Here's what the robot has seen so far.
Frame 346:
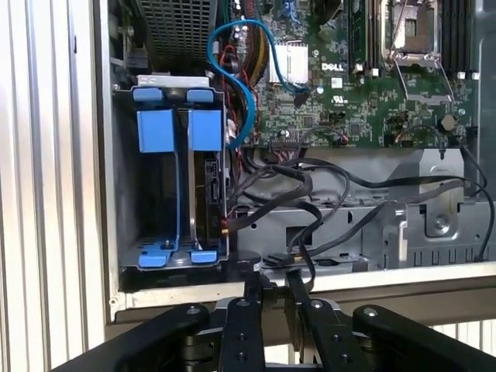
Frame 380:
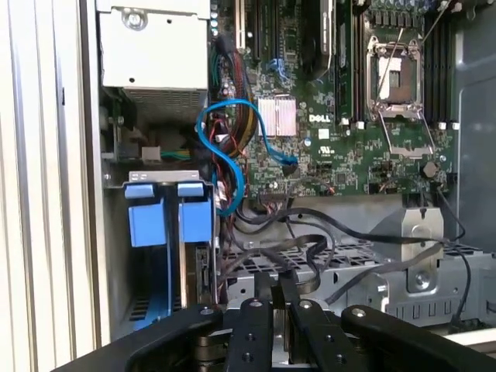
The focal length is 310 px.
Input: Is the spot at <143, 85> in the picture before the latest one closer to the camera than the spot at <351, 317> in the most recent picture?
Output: no
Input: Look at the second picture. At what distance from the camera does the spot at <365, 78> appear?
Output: 14.4 inches
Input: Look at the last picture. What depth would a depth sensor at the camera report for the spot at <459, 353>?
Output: 3.4 inches
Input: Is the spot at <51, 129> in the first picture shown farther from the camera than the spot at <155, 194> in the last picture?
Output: yes
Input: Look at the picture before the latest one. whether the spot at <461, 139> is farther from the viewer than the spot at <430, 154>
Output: yes
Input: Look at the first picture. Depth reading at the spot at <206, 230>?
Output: 8.1 inches
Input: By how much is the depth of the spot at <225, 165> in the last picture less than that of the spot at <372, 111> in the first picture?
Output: 3.3 inches
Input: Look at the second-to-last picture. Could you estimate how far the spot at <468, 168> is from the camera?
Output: 15.2 inches
